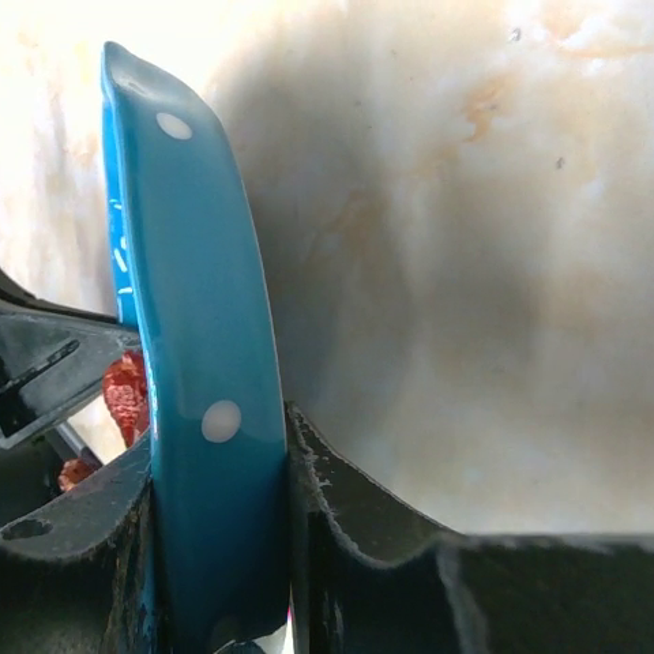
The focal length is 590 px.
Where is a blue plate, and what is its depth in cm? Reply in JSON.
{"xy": [185, 251], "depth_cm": 10.6}
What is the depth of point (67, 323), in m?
0.267
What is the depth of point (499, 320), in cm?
13.7
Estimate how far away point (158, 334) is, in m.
0.100
